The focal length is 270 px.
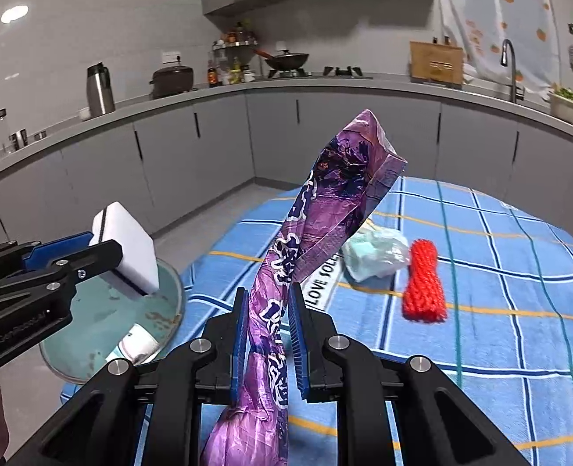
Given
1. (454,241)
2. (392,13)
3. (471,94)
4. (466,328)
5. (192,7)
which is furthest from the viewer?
(192,7)

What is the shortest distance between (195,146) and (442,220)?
4.621ft

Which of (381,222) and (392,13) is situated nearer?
(381,222)

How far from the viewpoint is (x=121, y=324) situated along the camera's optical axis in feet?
1.255

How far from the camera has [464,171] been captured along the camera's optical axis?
113.5 cm

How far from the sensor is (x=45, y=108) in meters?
0.987

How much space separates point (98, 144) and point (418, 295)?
1.295 meters

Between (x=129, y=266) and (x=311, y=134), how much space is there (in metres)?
1.546

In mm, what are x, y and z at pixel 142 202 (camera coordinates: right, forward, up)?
(-751, 1274, 156)

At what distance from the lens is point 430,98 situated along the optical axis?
106.0 cm

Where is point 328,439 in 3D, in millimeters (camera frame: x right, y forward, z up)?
(31, 142, -139)

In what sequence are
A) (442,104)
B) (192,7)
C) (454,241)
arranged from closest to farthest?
(454,241), (442,104), (192,7)

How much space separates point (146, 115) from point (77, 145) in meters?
0.388

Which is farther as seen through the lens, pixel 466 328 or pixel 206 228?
pixel 206 228

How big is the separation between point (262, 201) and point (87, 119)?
1223 millimetres

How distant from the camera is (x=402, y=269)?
0.294 meters

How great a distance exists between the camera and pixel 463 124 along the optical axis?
1026 millimetres

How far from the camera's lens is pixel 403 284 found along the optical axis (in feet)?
0.894

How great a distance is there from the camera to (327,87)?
1332 millimetres

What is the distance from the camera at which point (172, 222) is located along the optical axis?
1.502 m

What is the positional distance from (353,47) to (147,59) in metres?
1.485

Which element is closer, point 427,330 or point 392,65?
point 427,330

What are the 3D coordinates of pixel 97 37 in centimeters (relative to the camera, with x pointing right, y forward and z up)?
(-118.7, 107.1, 126.5)
